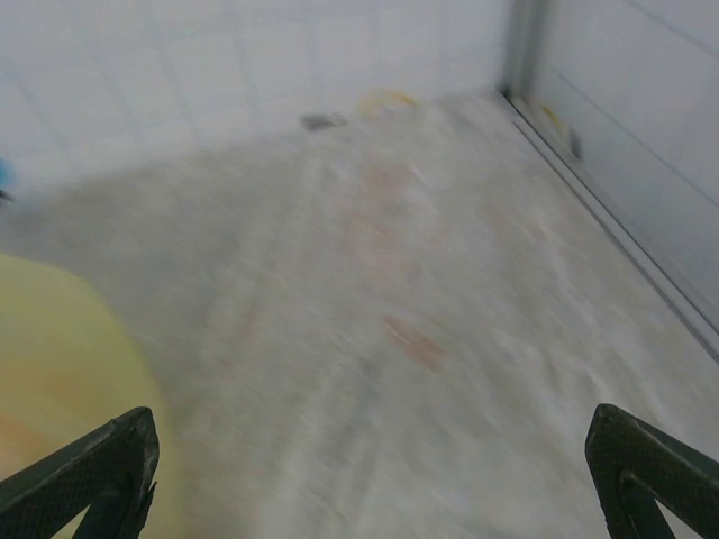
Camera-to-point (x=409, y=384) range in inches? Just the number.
11.5
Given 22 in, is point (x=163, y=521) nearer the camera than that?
yes
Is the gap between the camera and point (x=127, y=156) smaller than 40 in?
yes
